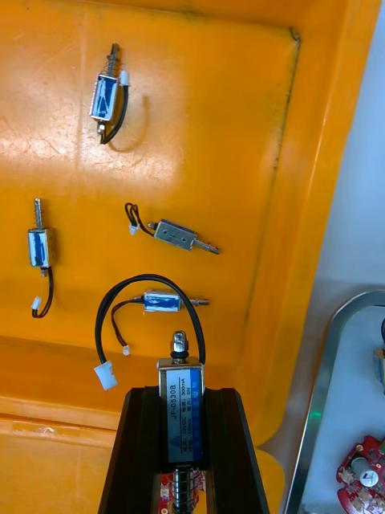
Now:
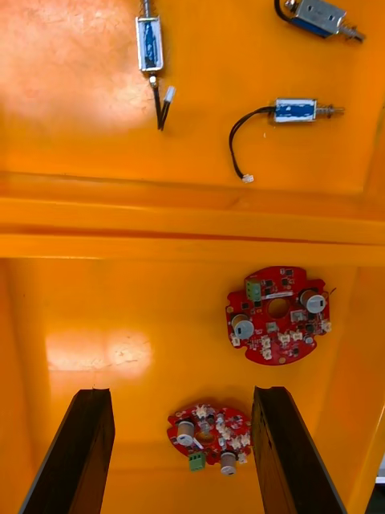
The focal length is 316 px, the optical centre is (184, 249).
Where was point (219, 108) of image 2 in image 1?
[103, 291]
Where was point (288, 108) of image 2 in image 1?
[155, 301]
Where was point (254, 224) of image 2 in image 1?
[96, 417]
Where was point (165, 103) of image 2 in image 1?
[52, 291]
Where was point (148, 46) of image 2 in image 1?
[37, 249]
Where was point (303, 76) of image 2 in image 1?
[174, 271]
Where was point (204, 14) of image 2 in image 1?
[88, 222]
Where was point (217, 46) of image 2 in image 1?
[100, 246]
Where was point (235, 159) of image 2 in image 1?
[117, 332]
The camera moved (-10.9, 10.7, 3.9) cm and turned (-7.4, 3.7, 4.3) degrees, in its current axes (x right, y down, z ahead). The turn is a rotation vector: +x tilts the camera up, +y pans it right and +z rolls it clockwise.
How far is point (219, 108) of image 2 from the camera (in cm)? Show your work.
In image 1: (103, 291)
Lens distortion: small
With the camera's turn undone = (103, 291) rotated by (7.4, -3.7, -4.3) degrees = (84, 257)
Shift in y = 257 - 108 = 149 px
Pixels from centre = 257 - 249 = 8 px
Depth = (focal length * move down - pixels from centre * move ahead) / shift = (316 * 10.7 - 8 * 3.9) / 149 = (3381.2 - 31.2) / 149 = 3350 / 149 = 22.5 cm
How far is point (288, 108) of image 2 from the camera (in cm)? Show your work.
In image 1: (155, 301)
Lens distortion: small
With the camera's turn undone = (155, 301) rotated by (7.4, -3.7, -4.3) degrees = (137, 263)
Shift in y = 263 - 108 = 155 px
Pixels from centre = 263 - 249 = 14 px
Depth = (focal length * move down - pixels from centre * move ahead) / shift = (316 * 10.7 - 14 * 3.9) / 155 = (3381.2 - 54.6) / 155 = 3326.6 / 155 = 21.5 cm
